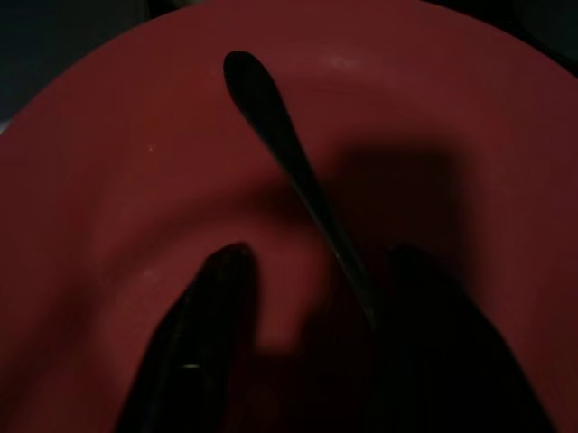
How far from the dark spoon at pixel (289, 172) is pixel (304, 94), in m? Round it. approximately 0.03 m
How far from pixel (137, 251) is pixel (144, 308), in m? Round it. approximately 0.02 m
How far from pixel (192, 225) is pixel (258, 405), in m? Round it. approximately 0.06 m
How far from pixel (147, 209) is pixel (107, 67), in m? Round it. approximately 0.05 m
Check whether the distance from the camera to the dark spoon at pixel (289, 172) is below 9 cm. no
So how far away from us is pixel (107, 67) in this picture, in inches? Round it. approximately 5 in
